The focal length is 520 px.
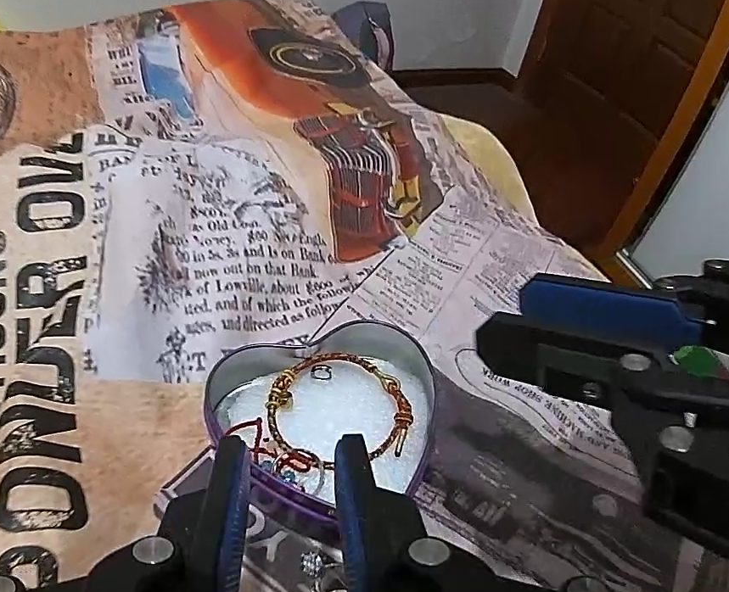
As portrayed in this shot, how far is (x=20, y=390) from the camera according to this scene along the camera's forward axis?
18.6cm

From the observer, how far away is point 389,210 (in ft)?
1.23

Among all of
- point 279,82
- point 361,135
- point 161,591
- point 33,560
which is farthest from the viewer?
point 279,82

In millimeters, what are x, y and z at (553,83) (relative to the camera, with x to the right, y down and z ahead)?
(790, -861, 1909)

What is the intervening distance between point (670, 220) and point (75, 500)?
1.31 m

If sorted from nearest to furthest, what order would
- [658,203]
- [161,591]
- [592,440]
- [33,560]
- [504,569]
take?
[161,591] → [33,560] → [504,569] → [592,440] → [658,203]

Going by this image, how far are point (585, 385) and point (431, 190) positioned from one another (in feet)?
0.96

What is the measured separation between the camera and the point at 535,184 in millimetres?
1647

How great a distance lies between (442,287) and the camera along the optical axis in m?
0.31

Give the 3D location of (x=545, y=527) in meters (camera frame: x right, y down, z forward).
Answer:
(0.084, 0.101, 0.208)

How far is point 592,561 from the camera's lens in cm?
19.5

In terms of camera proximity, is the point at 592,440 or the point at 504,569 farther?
the point at 592,440

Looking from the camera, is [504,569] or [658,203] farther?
[658,203]

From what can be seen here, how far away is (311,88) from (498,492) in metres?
0.49

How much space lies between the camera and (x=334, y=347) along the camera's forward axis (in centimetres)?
24.3

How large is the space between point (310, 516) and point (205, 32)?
0.60 meters

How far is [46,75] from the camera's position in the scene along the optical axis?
0.47 m

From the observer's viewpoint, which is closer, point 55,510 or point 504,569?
point 55,510

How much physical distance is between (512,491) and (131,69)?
0.60m

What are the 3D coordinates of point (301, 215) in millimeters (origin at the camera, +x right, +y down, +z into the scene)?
(-38, -49, 316)

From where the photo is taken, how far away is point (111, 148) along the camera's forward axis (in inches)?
11.34

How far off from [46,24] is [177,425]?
125.4 centimetres

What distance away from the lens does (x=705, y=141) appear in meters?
0.97
